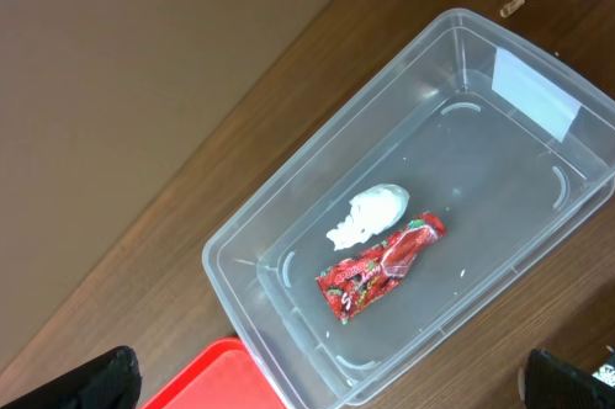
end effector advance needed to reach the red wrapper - 10.4 inches
